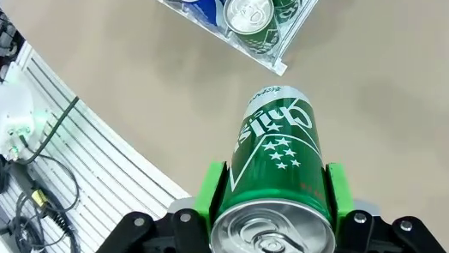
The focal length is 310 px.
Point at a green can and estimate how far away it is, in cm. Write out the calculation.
Location: (275, 164)
Opposite edges: (225, 188), (323, 177)
Span in pixels = sqrt((323 - 225)^2 + (188 - 177)^2) = 99 px
Real span: about 4.2 cm
Depth = focal length * real span / span in pixels = 310 * 4.2 / 99 = 13.2 cm
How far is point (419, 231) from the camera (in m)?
0.10
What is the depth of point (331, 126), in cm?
42.5
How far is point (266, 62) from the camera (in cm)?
43.1
